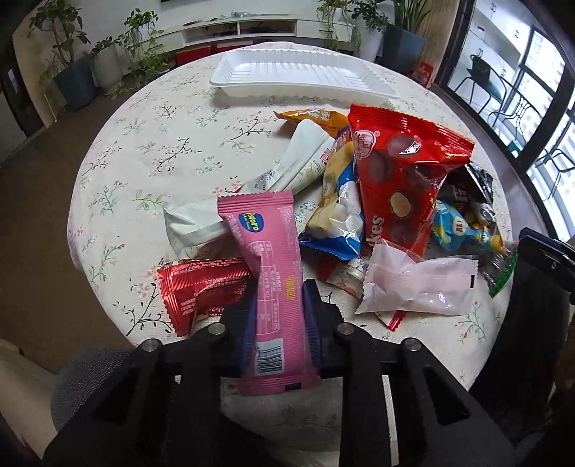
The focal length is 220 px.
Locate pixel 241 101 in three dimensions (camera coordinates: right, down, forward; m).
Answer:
(-0.050, -0.173, 0.256)

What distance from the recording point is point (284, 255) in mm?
105

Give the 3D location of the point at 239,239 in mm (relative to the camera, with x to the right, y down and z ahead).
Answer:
(-20, 4, 107)

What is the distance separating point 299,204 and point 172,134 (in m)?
0.173

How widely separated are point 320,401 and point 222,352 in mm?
87

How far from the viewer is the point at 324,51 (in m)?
0.406

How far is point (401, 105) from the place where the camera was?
0.298 meters

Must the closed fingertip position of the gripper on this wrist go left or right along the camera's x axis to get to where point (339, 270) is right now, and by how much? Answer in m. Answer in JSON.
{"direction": "right", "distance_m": 0.041}

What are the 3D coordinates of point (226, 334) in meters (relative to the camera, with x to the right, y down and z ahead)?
(-0.019, 0.037, 0.072)

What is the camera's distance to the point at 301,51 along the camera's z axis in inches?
12.86

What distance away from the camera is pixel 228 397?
0.346 feet

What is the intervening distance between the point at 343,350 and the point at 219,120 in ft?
0.849

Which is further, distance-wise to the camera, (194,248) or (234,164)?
(234,164)

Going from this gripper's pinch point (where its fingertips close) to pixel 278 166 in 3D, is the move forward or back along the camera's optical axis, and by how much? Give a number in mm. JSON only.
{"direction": "forward", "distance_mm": 44}

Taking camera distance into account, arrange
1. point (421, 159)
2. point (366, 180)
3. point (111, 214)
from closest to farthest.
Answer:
point (421, 159) < point (366, 180) < point (111, 214)

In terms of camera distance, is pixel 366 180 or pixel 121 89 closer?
pixel 366 180

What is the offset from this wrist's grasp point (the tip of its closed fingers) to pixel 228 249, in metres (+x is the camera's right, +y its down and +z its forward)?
(-0.035, -0.022, 0.019)

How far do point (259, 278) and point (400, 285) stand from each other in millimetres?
82

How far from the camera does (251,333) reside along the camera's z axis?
0.262ft

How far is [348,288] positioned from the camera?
14.2 cm

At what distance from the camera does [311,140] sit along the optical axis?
0.193 meters

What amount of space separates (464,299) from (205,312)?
185 mm

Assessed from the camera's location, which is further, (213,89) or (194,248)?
(213,89)

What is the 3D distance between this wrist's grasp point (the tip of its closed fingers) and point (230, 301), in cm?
3.2

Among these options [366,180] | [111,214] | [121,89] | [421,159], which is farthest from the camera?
[121,89]

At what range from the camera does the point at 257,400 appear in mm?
106

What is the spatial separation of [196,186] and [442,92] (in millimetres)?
3044
